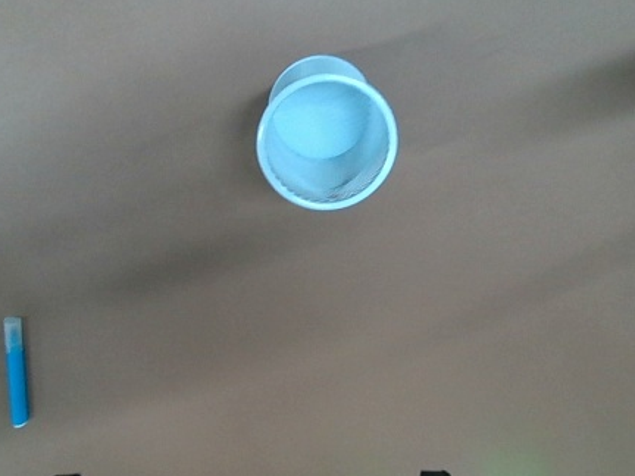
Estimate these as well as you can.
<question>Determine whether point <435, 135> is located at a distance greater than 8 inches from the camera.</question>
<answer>yes</answer>
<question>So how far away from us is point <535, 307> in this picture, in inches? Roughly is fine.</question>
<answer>Maybe 21 inches.</answer>
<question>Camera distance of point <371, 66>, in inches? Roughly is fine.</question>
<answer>Looks like 18 inches.</answer>
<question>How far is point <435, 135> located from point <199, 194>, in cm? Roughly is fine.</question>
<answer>Somewhere around 20 centimetres.</answer>
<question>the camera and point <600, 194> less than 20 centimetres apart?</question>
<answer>no</answer>
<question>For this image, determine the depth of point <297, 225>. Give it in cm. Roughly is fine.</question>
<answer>It's 50 centimetres away.</answer>
